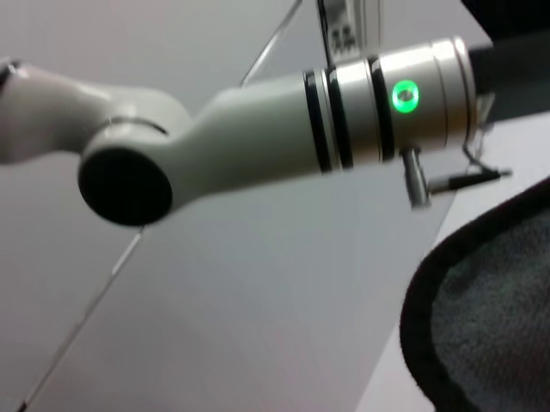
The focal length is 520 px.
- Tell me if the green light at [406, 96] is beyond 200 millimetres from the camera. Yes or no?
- Yes
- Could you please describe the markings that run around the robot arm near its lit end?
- Dark bands run around the pale arm there.
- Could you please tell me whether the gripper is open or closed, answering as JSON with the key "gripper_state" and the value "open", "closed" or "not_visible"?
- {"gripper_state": "not_visible"}
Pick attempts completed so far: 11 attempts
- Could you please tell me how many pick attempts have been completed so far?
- 11 attempts
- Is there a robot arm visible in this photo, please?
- Yes, a pale robot arm is visible.
